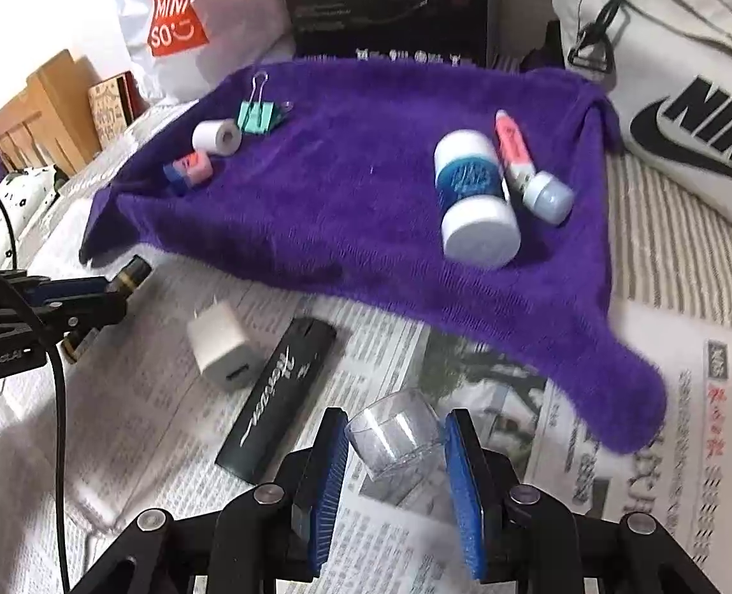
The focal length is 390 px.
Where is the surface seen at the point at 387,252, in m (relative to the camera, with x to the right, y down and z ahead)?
(0.009, -0.018, 0.158)

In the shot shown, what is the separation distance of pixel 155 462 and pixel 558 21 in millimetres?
506

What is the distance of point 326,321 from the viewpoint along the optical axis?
0.583 feet

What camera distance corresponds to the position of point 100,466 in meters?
0.156

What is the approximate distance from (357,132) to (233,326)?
0.606 feet

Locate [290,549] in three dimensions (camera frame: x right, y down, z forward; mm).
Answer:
(-16, 49, 65)

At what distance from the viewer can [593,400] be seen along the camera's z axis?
13.0cm

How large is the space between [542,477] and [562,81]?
267 mm

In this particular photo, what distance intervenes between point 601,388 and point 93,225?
12.53 inches

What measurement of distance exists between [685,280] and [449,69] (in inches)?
9.07

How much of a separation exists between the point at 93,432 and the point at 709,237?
1.300 feet

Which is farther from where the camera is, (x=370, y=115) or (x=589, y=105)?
(x=370, y=115)

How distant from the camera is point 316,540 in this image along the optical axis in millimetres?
68

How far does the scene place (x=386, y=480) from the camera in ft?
0.461

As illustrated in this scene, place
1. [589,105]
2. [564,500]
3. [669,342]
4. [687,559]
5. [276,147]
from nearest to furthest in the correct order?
[687,559], [564,500], [669,342], [589,105], [276,147]

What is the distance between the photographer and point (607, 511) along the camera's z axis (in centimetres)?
11.4

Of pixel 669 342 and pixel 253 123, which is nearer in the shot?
pixel 669 342

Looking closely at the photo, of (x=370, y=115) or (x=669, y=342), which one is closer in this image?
(x=669, y=342)

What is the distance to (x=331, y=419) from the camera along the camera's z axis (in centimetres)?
11.0

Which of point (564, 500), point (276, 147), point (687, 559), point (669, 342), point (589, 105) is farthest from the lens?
point (276, 147)

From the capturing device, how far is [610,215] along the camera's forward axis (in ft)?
0.675

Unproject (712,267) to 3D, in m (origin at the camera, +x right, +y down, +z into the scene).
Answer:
(0.210, -0.022, 0.170)

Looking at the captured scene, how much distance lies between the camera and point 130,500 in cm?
14.4
